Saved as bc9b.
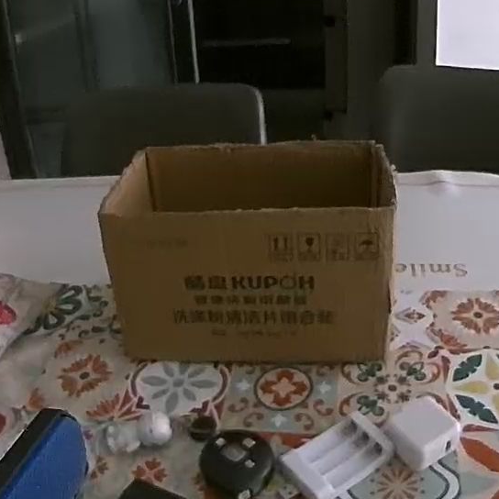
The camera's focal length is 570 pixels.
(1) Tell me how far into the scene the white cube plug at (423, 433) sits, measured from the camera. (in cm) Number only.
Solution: 38.7
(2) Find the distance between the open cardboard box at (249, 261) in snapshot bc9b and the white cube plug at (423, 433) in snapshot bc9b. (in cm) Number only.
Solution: 18.4
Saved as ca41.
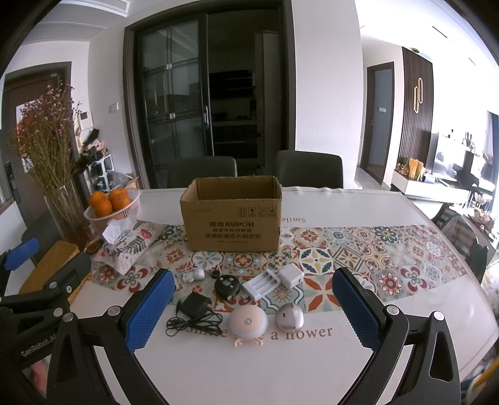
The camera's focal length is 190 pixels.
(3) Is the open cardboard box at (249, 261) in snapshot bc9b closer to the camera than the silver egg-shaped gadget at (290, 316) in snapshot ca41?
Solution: no
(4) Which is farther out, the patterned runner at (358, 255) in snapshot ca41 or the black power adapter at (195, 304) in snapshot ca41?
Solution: patterned runner
